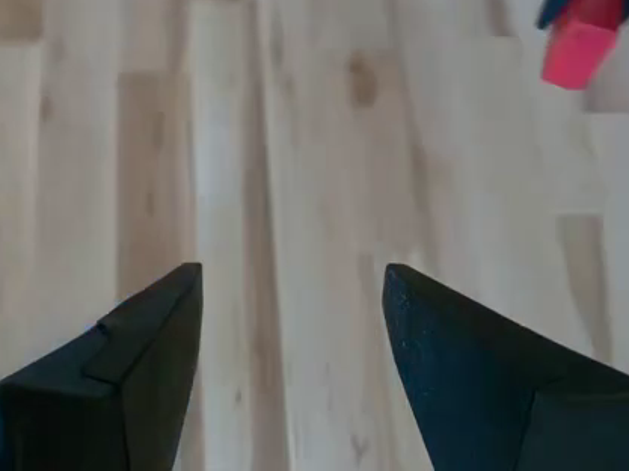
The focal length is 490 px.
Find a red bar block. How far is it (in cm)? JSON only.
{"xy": [590, 20], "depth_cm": 16.5}
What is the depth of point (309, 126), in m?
0.303
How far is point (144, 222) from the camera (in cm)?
27.6
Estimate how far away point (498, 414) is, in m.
0.067
